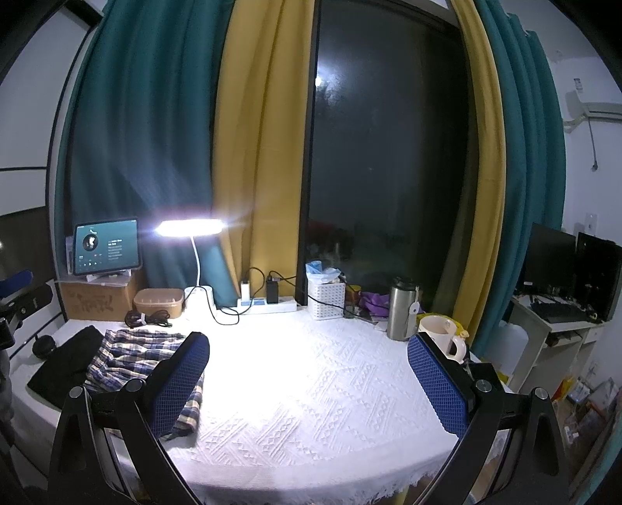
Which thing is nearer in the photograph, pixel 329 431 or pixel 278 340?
pixel 329 431

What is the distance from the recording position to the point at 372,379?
1.484 feet

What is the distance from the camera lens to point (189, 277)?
0.70 m

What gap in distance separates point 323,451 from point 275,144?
0.70 m

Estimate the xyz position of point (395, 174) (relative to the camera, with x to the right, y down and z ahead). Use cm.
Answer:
(31.2, -32.7, 77.3)

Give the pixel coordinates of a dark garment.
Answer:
(66, 365)

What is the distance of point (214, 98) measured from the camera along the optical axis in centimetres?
49.4

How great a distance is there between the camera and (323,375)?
47.0cm

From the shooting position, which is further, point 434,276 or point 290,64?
point 434,276

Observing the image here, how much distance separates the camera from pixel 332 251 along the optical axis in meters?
0.80

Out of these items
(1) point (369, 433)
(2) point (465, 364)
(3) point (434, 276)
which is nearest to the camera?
(1) point (369, 433)

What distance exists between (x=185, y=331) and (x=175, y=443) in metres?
0.36

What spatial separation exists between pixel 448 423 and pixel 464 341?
49.8 cm

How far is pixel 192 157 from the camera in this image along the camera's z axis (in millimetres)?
528

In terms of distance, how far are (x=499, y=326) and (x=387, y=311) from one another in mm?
670

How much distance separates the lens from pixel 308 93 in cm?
52.1

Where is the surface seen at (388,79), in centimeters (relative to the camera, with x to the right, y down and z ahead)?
(30.3, -71.4, 67.3)

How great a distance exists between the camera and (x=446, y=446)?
0.26 meters
